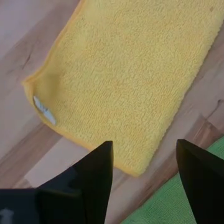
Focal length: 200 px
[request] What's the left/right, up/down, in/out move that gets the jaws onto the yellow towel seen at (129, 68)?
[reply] 0.5 centimetres left; 2.6 centimetres up; 13.2 centimetres forward
